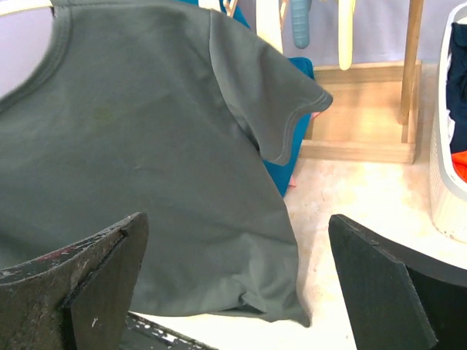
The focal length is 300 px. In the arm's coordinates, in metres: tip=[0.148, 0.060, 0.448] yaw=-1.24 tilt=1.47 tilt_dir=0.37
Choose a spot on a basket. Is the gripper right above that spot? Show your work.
Basket: at (461, 207)
Going straight down, the gripper lands at: (332, 332)
Error right in the picture ≈ 0.204 m
Error up in the picture ≈ 0.123 m
Picture right, in the arm's axes = (cos(yaw), sin(yaw)) = (cos(-1.24), sin(-1.24)) = (0.325, -0.946)
Picture up, in the arm's axes = (-sin(yaw), cos(yaw)) = (0.946, 0.325)
Move = error right × picture right + error up × picture up = 0.204 × (0.325, -0.946) + 0.123 × (0.946, 0.325) = (0.183, -0.153) m
Target = tip + move = (0.148, 0.060) + (0.183, -0.153) = (0.331, -0.093) m
Distance to move = √(0.183² + (-0.153)²) = 0.239 m
Lined up (within 0.02 m)? 0.239 ≥ 0.02, so no
